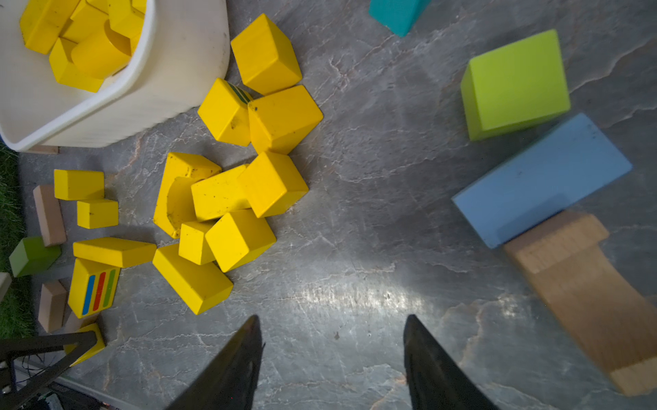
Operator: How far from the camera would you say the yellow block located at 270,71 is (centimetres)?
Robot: About 14.4 cm
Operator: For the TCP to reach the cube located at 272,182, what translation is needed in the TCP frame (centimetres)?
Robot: Left: 3.7 cm, up: 3.3 cm and forward: 6.9 cm
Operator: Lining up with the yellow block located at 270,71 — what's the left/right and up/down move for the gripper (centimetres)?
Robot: Left: 3.9 cm and up: 9.0 cm
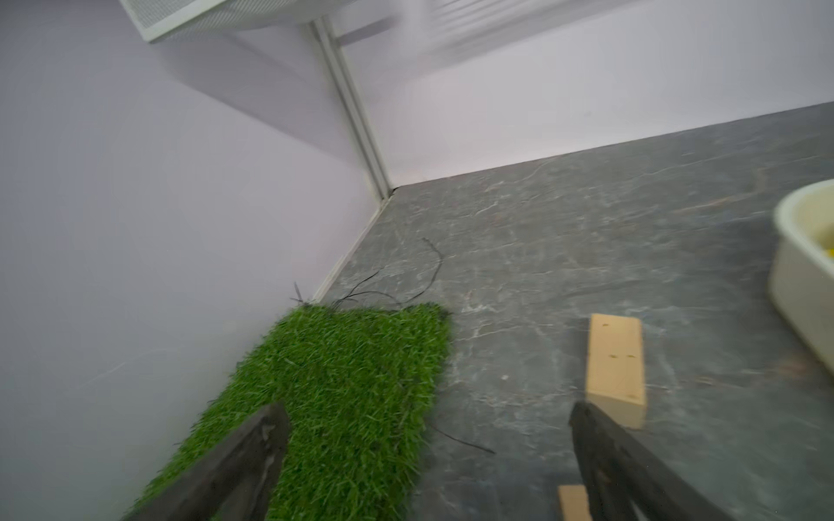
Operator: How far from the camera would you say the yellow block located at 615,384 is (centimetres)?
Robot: About 17.4 cm
